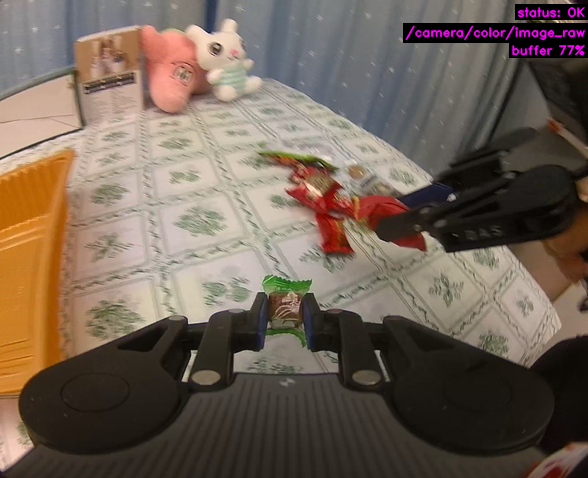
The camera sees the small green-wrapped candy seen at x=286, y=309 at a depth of 13.7 centimeters.
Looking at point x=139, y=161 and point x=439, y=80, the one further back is point x=439, y=80.
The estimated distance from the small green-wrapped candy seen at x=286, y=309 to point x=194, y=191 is 21.9 centimeters.
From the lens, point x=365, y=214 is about 21.3 centimeters away.
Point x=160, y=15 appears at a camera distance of 51.0 centimeters.
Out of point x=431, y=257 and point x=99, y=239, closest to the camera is point x=99, y=239.
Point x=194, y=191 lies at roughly 30.7 centimeters from the camera.
